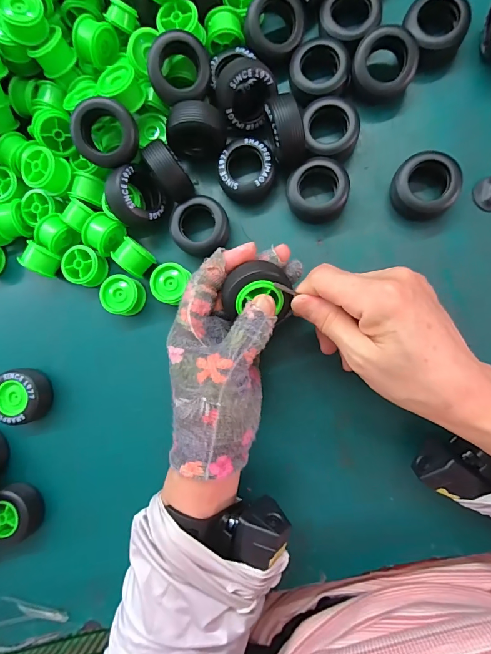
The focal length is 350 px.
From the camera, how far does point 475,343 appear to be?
0.279m

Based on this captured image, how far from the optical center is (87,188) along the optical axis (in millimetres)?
301

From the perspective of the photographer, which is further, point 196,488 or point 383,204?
point 383,204

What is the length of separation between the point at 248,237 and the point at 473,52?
23.7 cm

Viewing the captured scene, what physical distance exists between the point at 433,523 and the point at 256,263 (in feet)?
0.801

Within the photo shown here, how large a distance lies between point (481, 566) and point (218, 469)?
0.244m

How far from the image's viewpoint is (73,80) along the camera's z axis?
0.308 metres

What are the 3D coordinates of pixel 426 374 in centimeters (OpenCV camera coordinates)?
(10.1, 2.6, 19.6)

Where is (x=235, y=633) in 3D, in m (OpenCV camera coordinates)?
(-0.007, 0.220, 0.252)

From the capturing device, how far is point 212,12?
0.292 meters

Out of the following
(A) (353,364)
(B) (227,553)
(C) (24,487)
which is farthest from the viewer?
(C) (24,487)

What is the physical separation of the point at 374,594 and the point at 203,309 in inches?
10.47

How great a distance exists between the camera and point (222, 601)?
0.805 feet

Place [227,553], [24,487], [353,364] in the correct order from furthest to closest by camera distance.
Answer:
[24,487], [227,553], [353,364]

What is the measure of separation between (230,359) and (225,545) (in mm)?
131

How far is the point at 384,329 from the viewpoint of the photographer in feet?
0.660

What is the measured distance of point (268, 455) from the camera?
29.8 centimetres

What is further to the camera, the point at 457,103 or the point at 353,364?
the point at 457,103

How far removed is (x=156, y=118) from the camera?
307 millimetres

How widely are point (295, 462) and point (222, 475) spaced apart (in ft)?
0.279

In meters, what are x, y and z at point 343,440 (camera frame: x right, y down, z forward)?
(0.081, 0.094, 0.292)

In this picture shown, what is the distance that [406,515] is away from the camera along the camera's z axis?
280mm
